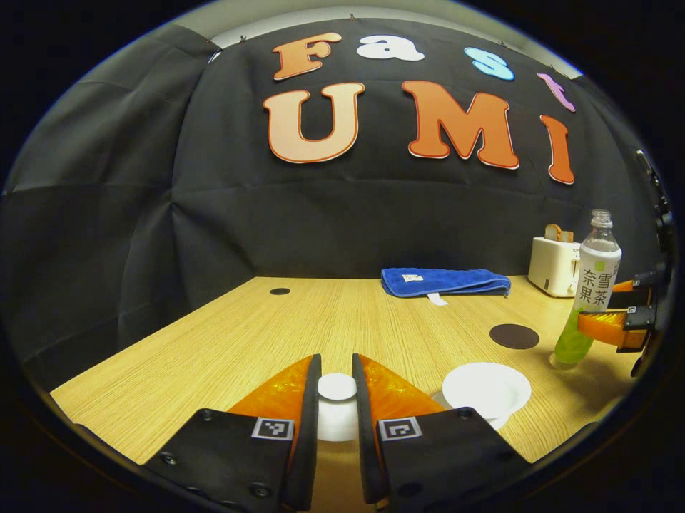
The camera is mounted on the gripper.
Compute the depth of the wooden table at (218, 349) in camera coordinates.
The depth is 11.2 inches.
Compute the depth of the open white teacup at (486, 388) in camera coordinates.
The depth is 5.4 inches.
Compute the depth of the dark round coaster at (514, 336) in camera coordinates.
The depth is 11.6 inches.
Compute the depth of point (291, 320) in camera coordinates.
The depth is 16.5 inches.
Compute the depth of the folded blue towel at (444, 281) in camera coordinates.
The depth is 22.5 inches.
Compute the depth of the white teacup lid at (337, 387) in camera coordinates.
The depth is 4.0 inches.
